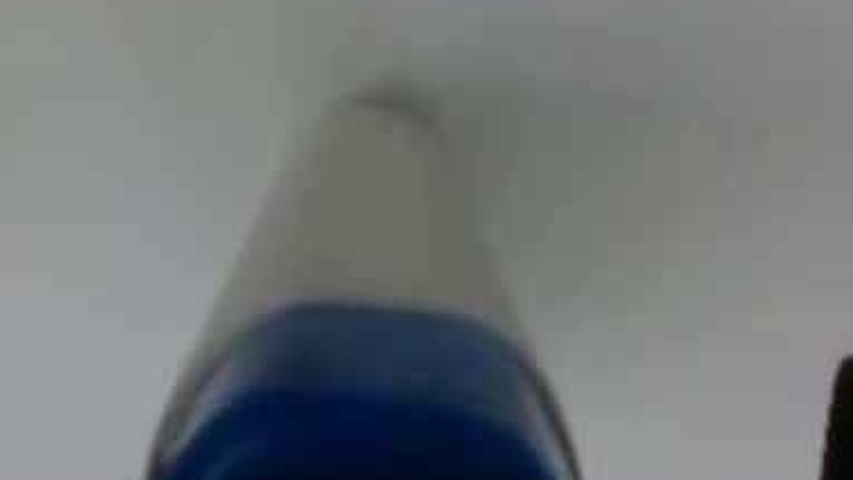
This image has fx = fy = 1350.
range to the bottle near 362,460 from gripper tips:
3.8 cm
